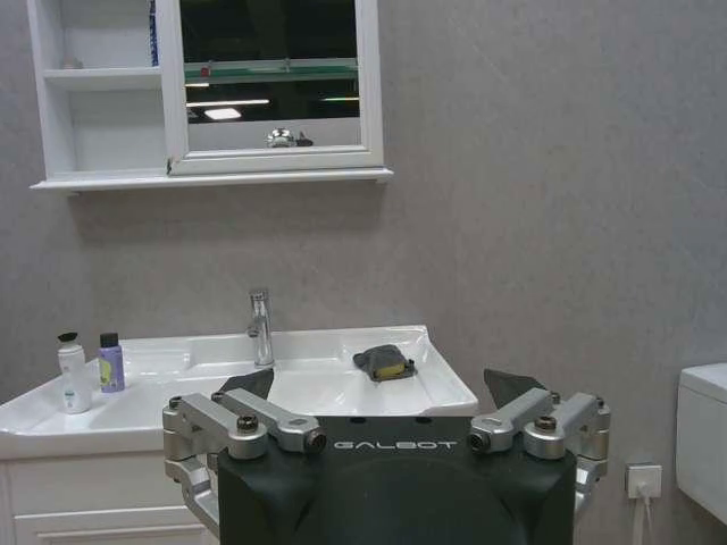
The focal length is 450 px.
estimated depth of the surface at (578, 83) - 40.0 inches
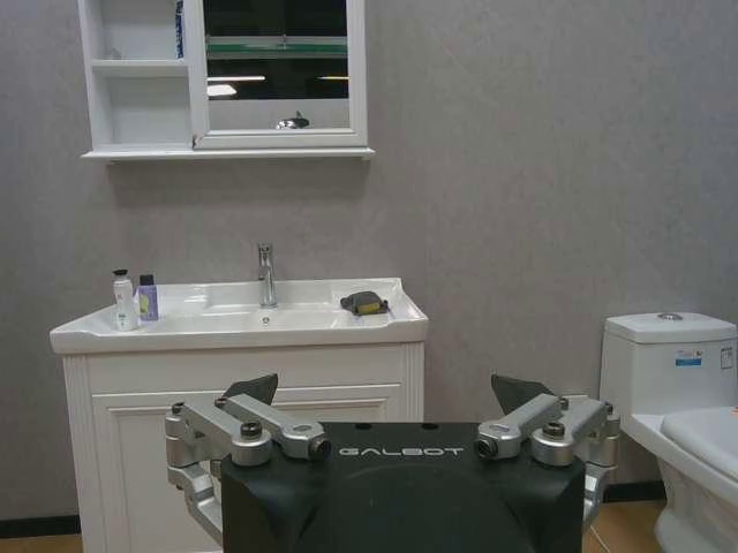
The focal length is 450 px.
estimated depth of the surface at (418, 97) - 49.2 inches
